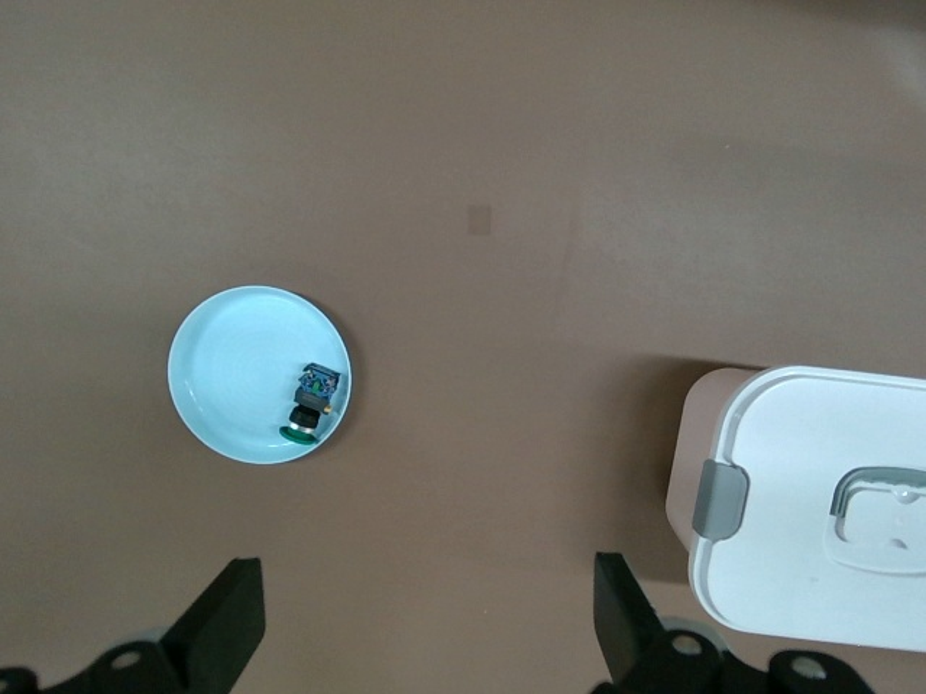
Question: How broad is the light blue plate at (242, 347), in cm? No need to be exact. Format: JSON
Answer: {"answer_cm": 18}

